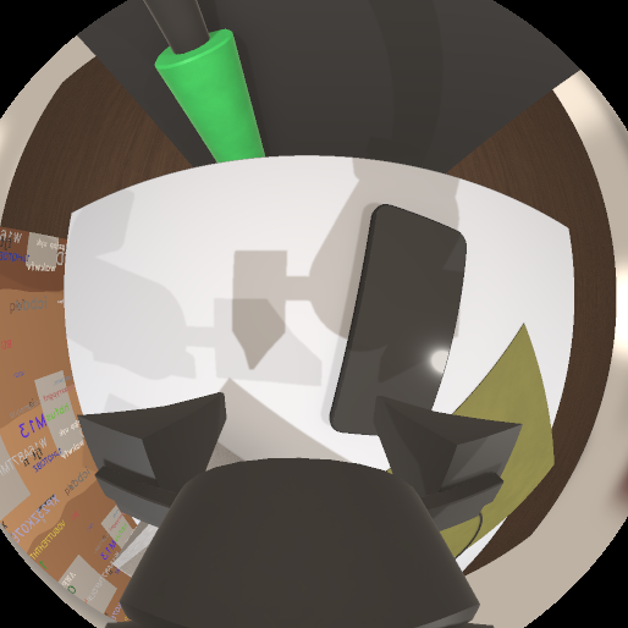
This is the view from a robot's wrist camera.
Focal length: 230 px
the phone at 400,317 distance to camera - 13 cm
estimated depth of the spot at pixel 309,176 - 13 cm
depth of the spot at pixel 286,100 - 25 cm
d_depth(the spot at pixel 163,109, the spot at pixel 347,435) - 6 cm
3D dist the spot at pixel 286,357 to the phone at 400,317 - 7 cm
